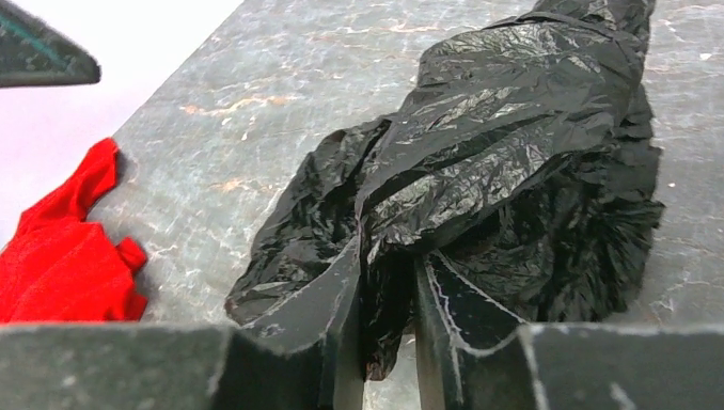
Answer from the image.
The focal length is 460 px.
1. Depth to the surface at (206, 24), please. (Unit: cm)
64.8 cm
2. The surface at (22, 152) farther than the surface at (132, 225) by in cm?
15.3 cm
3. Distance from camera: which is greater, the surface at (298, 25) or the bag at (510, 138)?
The surface at (298, 25)
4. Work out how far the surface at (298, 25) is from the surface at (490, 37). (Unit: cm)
43.7 cm
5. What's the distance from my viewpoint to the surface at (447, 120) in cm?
12.4 cm
